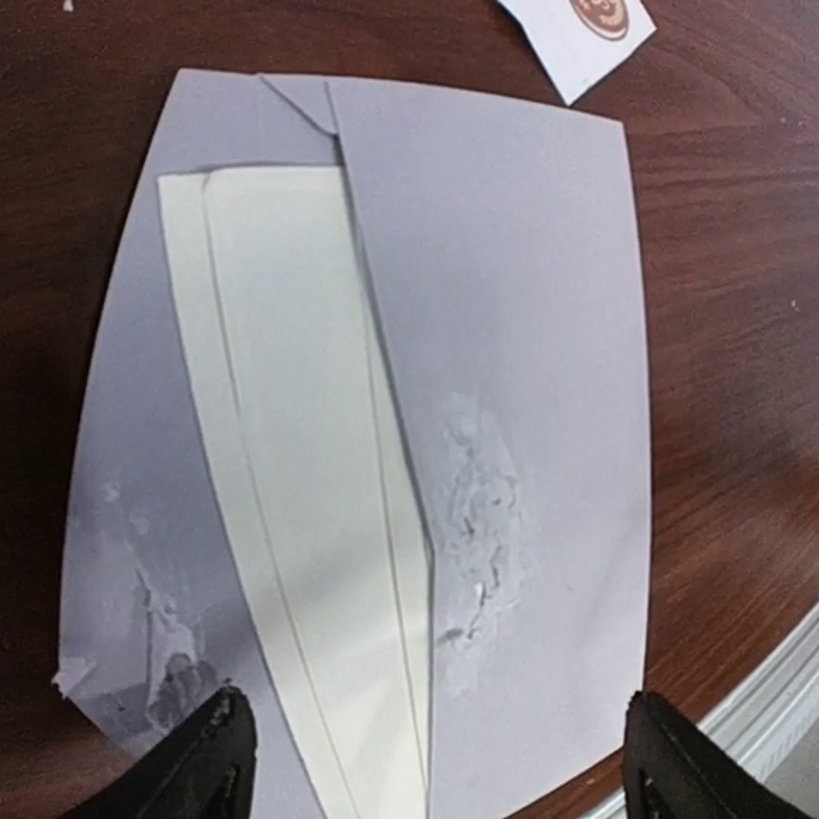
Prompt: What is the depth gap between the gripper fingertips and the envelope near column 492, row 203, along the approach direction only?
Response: 8.2 centimeters

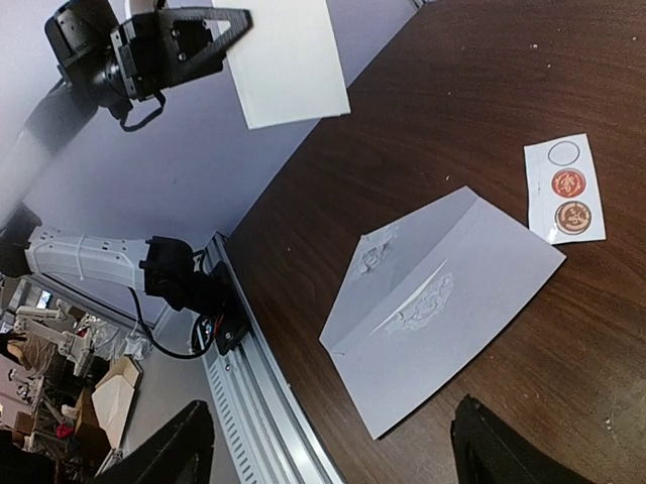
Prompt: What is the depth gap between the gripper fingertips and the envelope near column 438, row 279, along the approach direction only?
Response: 19.6 centimeters

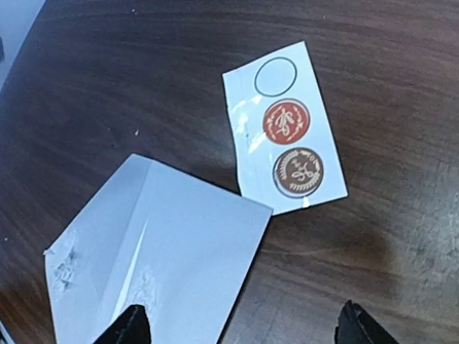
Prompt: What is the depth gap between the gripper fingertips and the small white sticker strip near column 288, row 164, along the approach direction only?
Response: 13.3 centimeters

